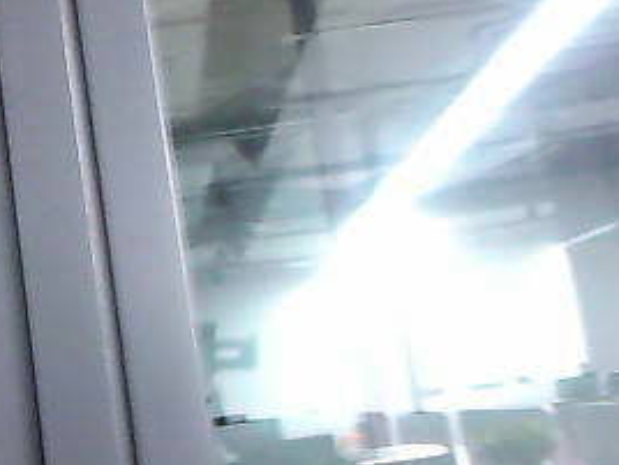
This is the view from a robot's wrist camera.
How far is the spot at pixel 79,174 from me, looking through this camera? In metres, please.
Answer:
0.352 metres
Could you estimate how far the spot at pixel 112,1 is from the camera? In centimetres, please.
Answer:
36.6 centimetres
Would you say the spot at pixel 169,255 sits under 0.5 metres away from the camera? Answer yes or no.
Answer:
yes
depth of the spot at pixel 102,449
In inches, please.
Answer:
13.2 inches
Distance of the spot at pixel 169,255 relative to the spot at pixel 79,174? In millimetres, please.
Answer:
42 millimetres
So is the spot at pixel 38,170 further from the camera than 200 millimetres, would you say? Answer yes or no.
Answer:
yes
